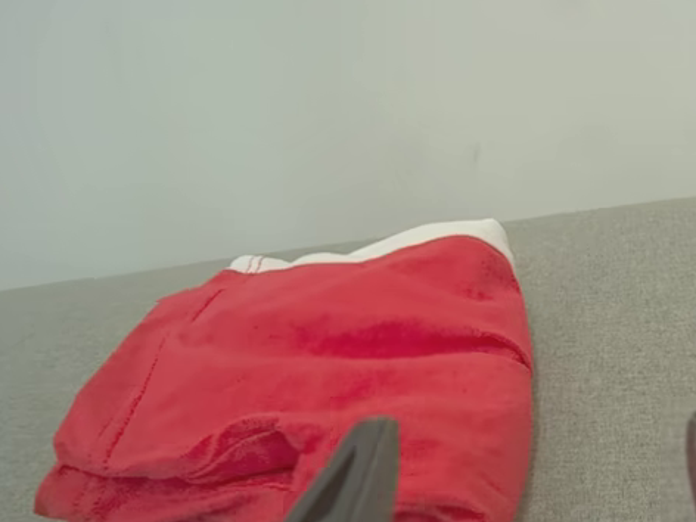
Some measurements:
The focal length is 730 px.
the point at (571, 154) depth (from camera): 61.4 cm
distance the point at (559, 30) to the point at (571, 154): 9.4 cm
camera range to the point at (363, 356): 27.3 cm
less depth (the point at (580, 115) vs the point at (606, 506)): The point at (606, 506)
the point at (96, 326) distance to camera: 46.0 cm
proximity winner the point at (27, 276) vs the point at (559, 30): The point at (559, 30)
